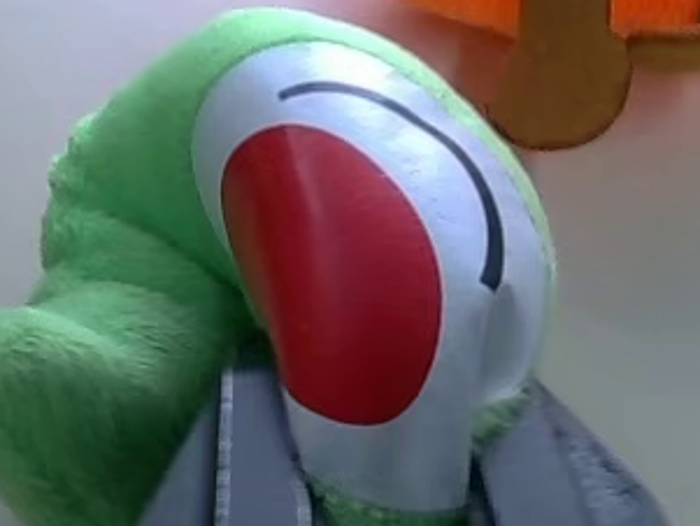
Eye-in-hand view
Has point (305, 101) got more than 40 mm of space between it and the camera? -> Yes.
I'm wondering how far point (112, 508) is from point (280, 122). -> 40 mm.
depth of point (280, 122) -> 76 mm.
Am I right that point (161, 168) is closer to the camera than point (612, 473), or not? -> No.
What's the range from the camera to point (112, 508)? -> 85 mm.
